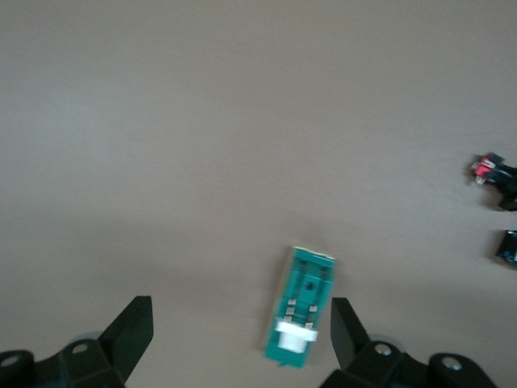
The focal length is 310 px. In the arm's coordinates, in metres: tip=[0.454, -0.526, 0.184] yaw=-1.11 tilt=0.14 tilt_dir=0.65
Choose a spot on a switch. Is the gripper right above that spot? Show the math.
Switch: pixel (300, 316)
Going straight down, the gripper lands at: (257, 259)
Error right in the image ≈ 0.043 m
Error up in the image ≈ -0.050 m
Image right, in the arm's axes = (cos(yaw), sin(yaw)) = (cos(-1.11), sin(-1.11)) = (0.445, -0.896)
Image up, in the arm's axes = (-sin(yaw), cos(yaw)) = (0.896, 0.445)
Move = error right × image right + error up × image up = 0.043 × (0.445, -0.896) + (-0.050) × (0.896, 0.445) = (-0.026, -0.061) m
Target = tip + move = (0.454, -0.526) + (-0.026, -0.061) = (0.428, -0.587) m
Length of the move = √((-0.026)² + (-0.061)²) = 0.066 m
Lined up (within 0.02 m)? 0.066 ≥ 0.02, so no
